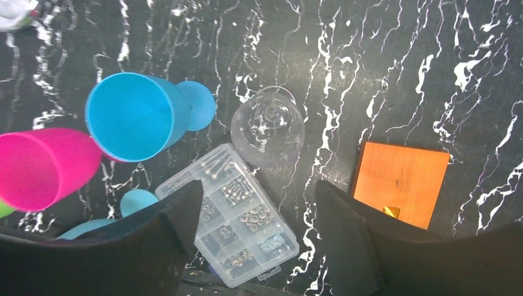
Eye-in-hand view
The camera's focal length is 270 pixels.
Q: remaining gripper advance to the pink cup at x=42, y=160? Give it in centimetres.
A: It's 12.0 cm.
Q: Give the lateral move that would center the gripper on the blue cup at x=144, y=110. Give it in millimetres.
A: My estimate is 137 mm to the left.
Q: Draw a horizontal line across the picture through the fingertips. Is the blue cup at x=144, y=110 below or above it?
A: The blue cup at x=144, y=110 appears above the fingertips in the picture.
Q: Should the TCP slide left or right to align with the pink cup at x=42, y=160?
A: I'm going with left.
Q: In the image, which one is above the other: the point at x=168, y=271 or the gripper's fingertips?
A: In the image, the gripper's fingertips are above the point at x=168, y=271.
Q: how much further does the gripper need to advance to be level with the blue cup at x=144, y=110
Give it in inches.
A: Approx. 6.4 in.
